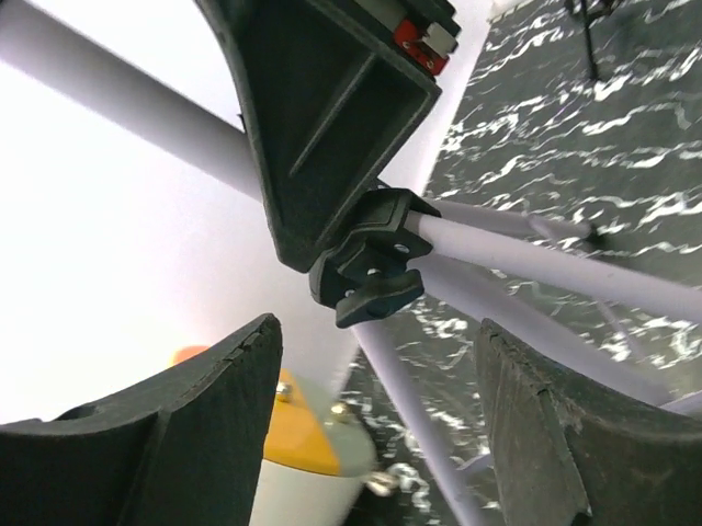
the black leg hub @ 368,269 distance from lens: 17.8cm
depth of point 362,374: 65.2cm
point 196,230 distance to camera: 62.5cm
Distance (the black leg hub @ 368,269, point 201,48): 56.5cm
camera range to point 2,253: 54.4cm
